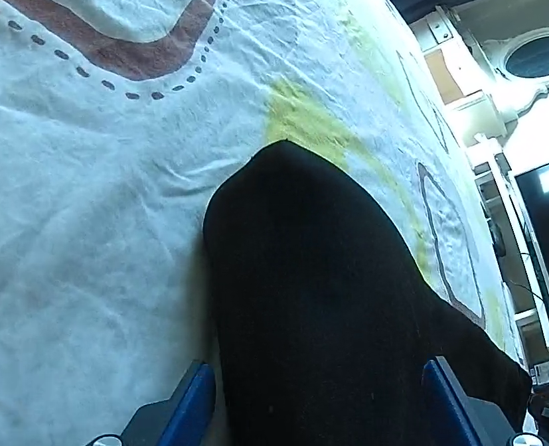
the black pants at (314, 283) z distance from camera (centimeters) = 13.4
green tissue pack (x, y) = Green tissue pack not visible
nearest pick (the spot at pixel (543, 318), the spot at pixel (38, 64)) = spot at pixel (38, 64)
